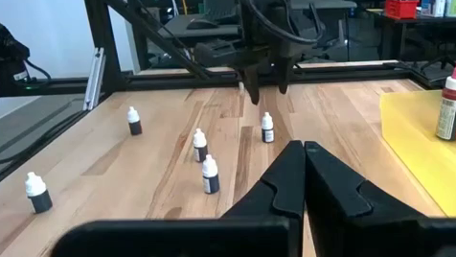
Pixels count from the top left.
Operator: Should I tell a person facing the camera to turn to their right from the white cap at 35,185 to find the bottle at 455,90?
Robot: no
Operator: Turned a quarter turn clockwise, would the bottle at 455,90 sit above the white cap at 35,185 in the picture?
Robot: no
